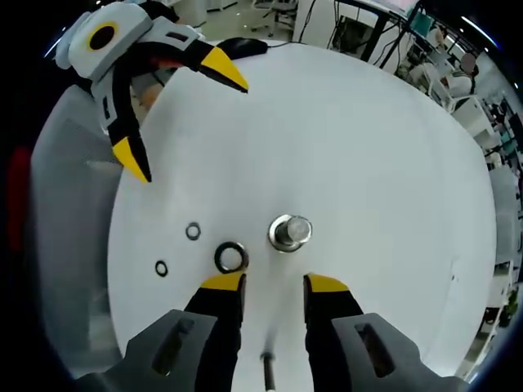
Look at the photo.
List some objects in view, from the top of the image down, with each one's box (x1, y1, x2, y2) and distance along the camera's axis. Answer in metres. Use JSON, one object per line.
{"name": "silver metal cylinder", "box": [268, 215, 312, 252], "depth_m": 0.108}
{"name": "black rubber ring", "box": [214, 242, 248, 274], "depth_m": 0.167}

